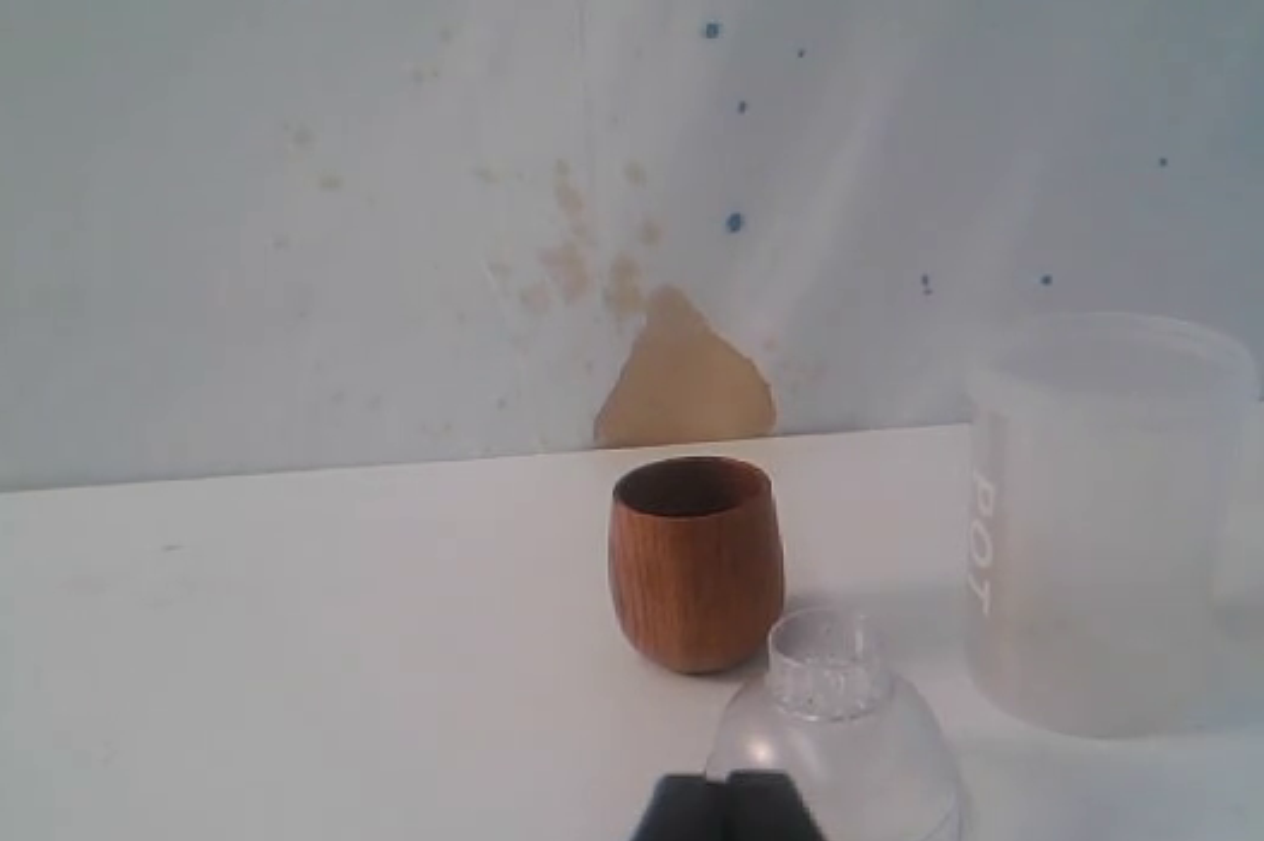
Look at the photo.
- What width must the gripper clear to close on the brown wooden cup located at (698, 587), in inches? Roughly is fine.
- 3 in
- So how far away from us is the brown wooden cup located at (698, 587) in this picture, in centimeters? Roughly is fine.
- 48 cm
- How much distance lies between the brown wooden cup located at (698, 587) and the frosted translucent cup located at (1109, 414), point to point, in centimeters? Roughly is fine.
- 17 cm
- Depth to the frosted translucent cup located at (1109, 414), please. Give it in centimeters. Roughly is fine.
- 39 cm
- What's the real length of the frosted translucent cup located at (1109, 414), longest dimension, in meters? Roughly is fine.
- 0.16 m
